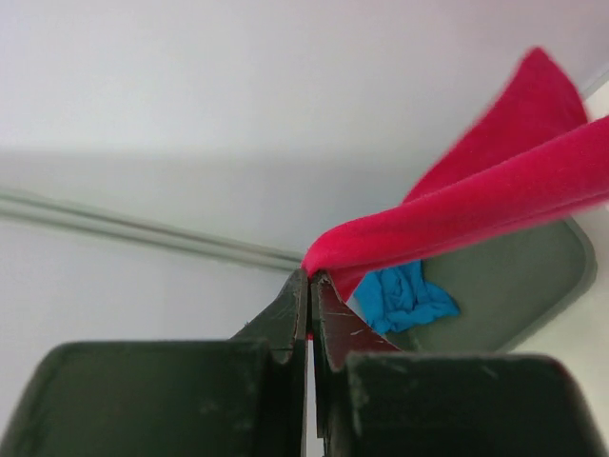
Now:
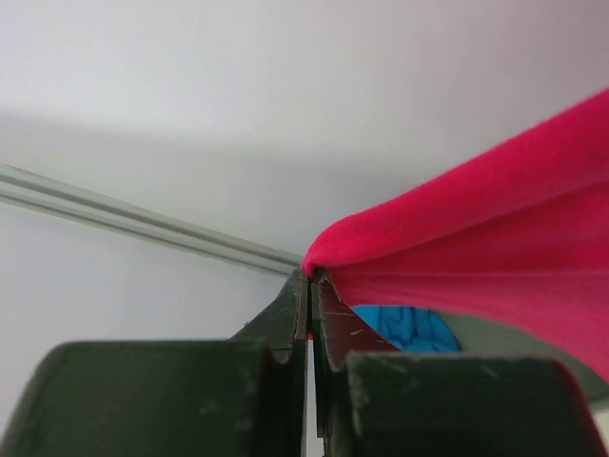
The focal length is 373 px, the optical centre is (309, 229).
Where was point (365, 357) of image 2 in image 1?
on the gripper
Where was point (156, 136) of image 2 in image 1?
[179, 156]
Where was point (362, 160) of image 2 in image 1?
[341, 153]
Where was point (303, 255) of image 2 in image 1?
[303, 256]
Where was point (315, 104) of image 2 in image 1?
[298, 111]
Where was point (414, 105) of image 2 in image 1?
[372, 100]
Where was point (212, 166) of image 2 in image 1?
[224, 176]
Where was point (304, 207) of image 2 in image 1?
[302, 204]
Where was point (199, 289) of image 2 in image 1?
[224, 288]
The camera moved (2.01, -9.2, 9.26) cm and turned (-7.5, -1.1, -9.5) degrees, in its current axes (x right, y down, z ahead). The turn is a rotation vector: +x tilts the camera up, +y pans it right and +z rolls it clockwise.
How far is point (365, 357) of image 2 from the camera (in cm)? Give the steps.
Match in image 1: it moves with the camera, so can't triangulate
Depth by eye ≈ 3.4 cm
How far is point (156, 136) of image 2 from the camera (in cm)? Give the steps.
Match in image 1: (179, 156)
Lens distortion: small
Corrected for the turn = (179, 156) rotated by (7.5, 1.1, 9.5) degrees = (200, 84)
Disparity in y = 84 − 136 = -52 px
Pixels from centre = 84 − 229 = -145 px
Depth = (focal length × move down − pixels from centre × move ahead) ÷ disparity = (373 × (-9.2) − (-145) × 9.26) ÷ (-52) = (-3431.6 − (-1342.7)) ÷ (-52) = -2088.9 ÷ (-52) = 40.2 cm
